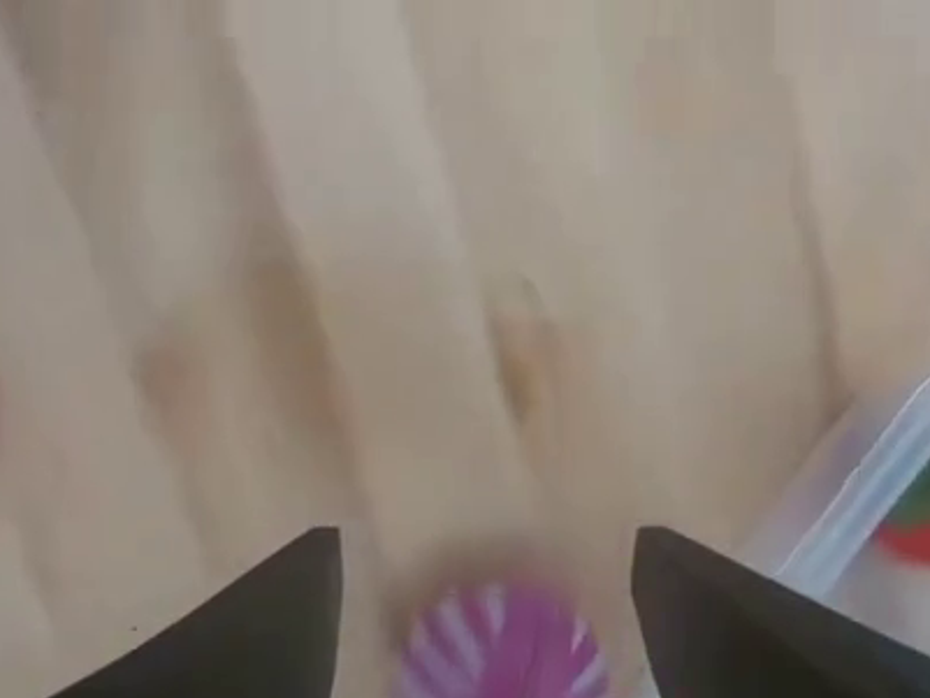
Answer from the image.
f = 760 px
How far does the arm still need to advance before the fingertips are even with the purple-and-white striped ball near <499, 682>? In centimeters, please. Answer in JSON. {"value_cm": 5.3}
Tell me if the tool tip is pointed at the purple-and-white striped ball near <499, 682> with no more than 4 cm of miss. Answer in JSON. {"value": false}
